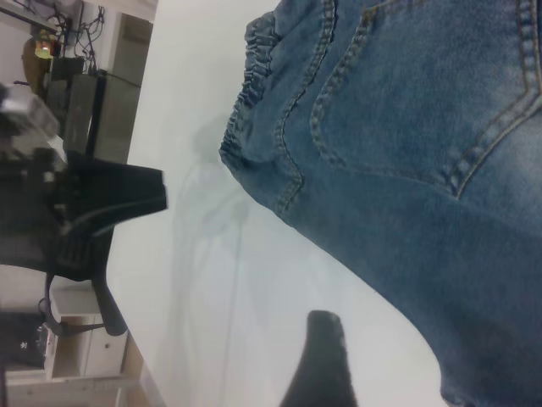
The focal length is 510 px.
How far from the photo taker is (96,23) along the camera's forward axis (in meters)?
1.732

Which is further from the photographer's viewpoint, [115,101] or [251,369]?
[115,101]

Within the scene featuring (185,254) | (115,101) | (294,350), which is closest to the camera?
(294,350)

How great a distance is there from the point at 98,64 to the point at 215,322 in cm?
139.3

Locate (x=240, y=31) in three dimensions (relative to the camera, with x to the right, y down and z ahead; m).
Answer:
(-0.026, -0.176, 0.516)

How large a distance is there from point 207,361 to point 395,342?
258mm

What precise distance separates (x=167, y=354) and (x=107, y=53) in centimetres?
125.7

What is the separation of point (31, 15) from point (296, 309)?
1928 millimetres

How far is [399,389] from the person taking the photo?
0.298 meters

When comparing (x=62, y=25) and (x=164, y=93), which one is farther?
(x=62, y=25)

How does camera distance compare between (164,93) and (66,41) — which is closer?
(164,93)

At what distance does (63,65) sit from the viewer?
6.571ft

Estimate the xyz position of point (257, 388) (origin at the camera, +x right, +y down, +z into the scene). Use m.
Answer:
(-0.007, 0.150, 0.429)

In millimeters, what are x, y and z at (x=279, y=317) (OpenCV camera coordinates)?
(10, 87, 411)

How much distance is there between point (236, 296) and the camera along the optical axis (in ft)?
1.553

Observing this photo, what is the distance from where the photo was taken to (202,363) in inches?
20.49

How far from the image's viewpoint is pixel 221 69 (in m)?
0.544

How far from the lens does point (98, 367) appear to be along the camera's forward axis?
191.4cm

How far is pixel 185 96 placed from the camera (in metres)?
0.627

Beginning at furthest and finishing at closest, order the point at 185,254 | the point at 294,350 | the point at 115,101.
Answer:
1. the point at 115,101
2. the point at 185,254
3. the point at 294,350

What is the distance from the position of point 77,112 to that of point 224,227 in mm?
1288

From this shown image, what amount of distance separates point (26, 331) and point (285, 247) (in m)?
1.871

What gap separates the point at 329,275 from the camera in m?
0.361
